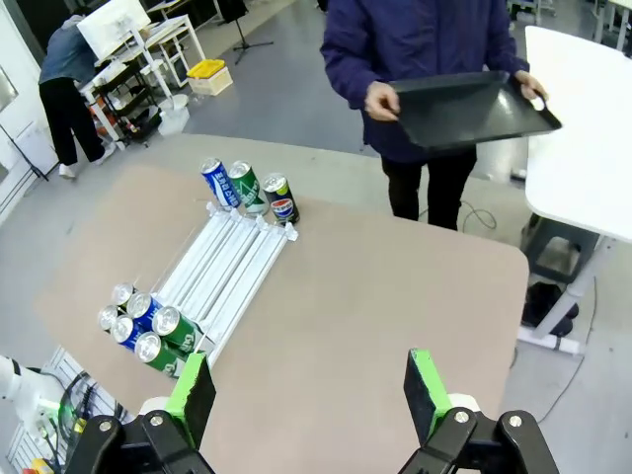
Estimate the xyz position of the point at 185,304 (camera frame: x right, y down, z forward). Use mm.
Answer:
(-274, 121, 707)

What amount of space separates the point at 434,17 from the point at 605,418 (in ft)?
5.233

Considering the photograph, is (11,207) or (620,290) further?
(11,207)

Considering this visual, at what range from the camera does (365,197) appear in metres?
1.955

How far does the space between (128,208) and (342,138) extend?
5.315 feet

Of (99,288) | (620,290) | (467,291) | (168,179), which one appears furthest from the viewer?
(620,290)

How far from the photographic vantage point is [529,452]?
0.073 meters

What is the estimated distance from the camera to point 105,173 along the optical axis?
8.950 ft

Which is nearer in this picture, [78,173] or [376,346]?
[376,346]

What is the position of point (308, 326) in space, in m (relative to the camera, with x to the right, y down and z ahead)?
(-0.015, 0.143, 0.630)

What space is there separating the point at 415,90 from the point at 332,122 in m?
1.762

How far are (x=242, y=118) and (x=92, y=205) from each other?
1410 millimetres

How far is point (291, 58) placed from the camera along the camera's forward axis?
3.164 metres

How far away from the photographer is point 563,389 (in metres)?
1.161

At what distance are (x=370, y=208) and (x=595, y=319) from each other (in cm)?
129.2

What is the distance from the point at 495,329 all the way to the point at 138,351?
0.588 meters

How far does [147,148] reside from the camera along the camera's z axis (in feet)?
9.105

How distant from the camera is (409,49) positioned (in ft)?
2.224

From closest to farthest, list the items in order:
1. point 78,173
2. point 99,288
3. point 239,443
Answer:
point 239,443
point 99,288
point 78,173

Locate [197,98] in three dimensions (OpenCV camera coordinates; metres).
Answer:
(-1.131, -1.408, 3.097)

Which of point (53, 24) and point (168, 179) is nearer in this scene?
point (168, 179)

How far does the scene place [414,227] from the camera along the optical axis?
69.8cm

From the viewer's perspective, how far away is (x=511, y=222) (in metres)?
1.662
